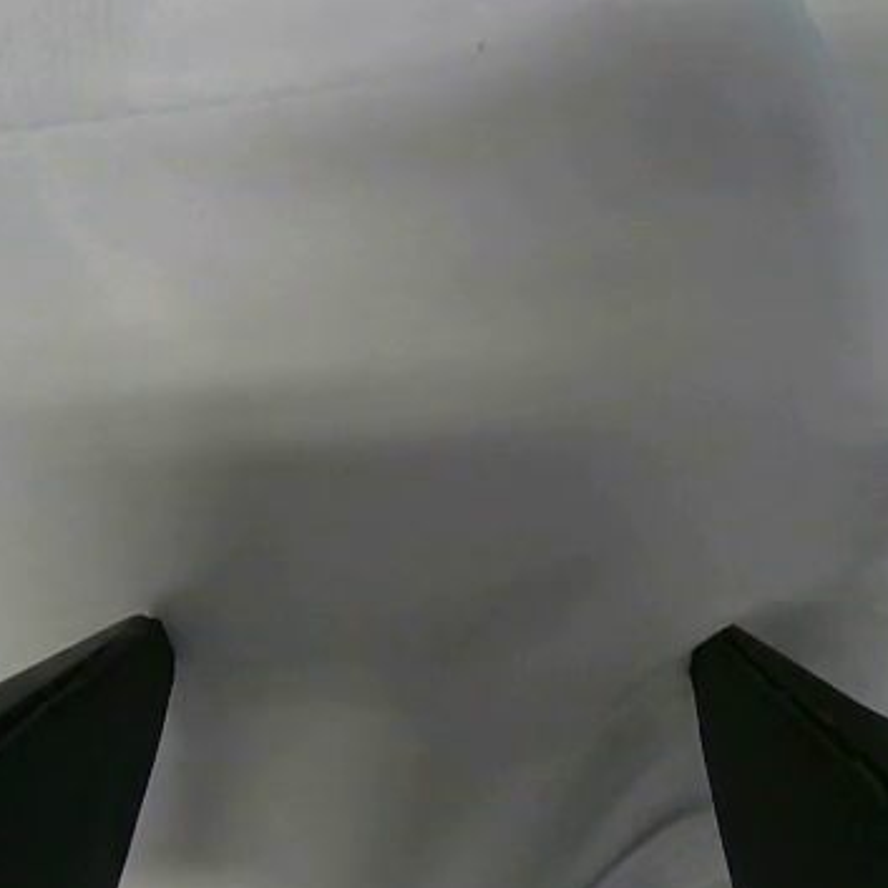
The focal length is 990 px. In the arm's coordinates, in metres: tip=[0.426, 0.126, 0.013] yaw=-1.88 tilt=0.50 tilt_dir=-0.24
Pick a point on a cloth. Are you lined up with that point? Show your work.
Cloth: pixel (396, 305)
Spot straight below the gripper: (429, 645)
Error right in the image ≈ -0.004 m
Error up in the image ≈ 0.051 m
Image right, in the arm's axes = (cos(yaw), sin(yaw)) = (cos(-1.88), sin(-1.88)) = (-0.304, -0.953)
Image up, in the arm's axes = (-sin(yaw), cos(yaw)) = (0.953, -0.304)
Move = error right × image right + error up × image up = -0.004 × (-0.304, -0.953) + 0.051 × (0.953, -0.304) = (0.050, -0.012) m
Goal = tip + move = (0.426, 0.126) + (0.050, -0.012) = (0.476, 0.114) m
Length of the move = √(0.050² + (-0.012)²) = 0.051 m
Lined up (within 0.02 m)? 0.051 ≥ 0.02, so no
